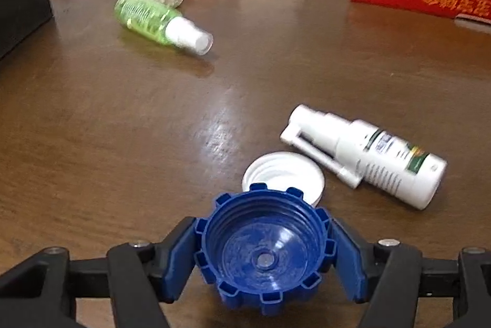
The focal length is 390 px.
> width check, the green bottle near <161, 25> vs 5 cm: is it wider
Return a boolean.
false
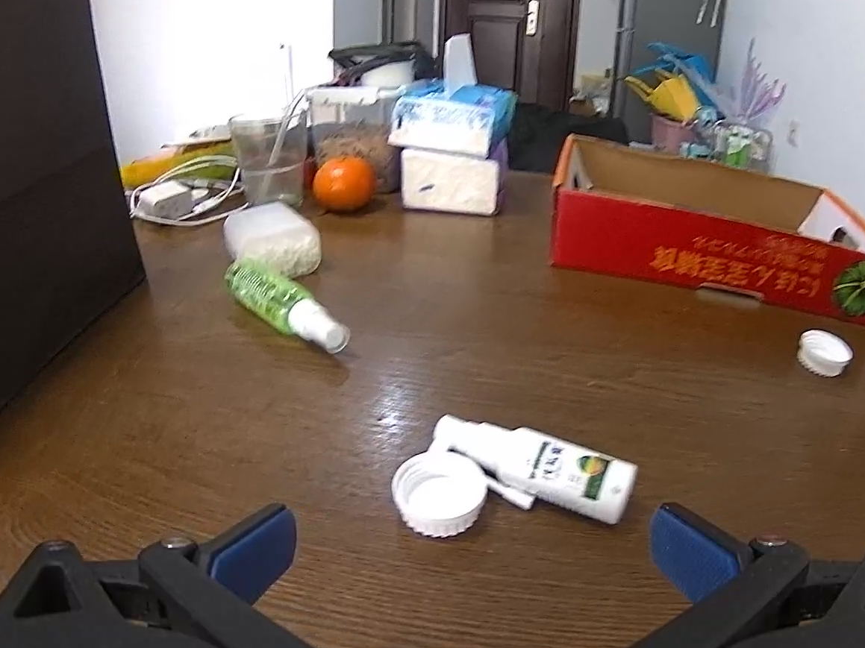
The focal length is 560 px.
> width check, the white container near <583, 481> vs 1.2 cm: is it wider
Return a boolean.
true
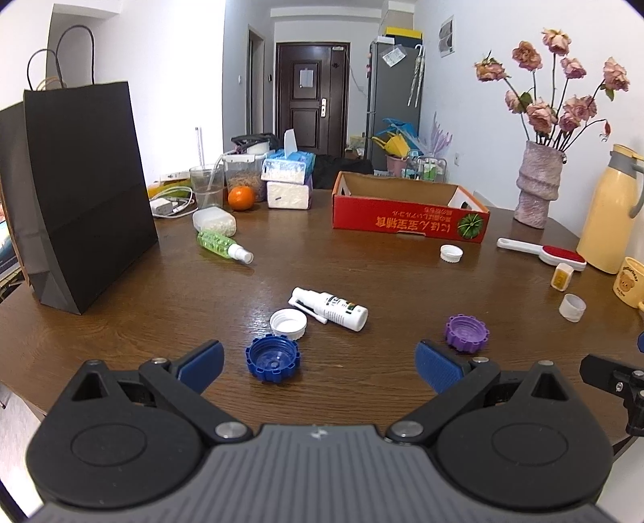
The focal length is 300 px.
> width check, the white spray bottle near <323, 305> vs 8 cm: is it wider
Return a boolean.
false
